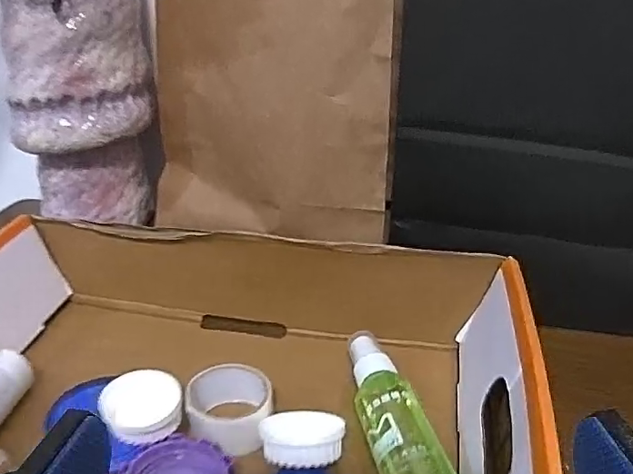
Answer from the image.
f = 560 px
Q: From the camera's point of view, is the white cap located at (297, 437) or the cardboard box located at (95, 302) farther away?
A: the cardboard box
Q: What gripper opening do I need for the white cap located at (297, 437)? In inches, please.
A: approx. 1.5 in
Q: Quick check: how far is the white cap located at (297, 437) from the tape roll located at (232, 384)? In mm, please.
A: approx. 55 mm
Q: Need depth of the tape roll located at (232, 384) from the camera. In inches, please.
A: approx. 11.1 in
